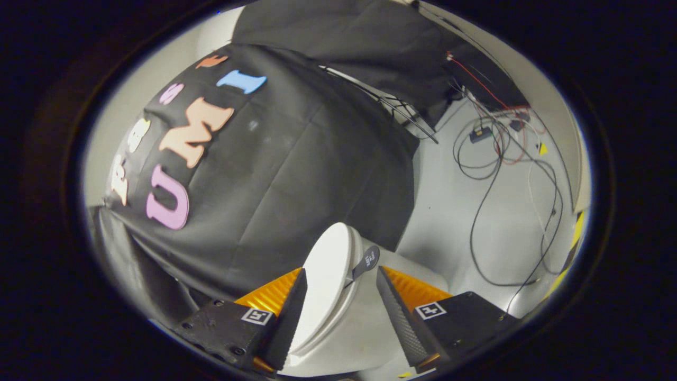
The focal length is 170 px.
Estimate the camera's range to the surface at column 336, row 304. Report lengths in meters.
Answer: 0.165
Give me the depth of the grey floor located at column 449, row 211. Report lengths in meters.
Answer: 0.483
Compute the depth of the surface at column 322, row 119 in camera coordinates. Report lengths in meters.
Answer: 0.646
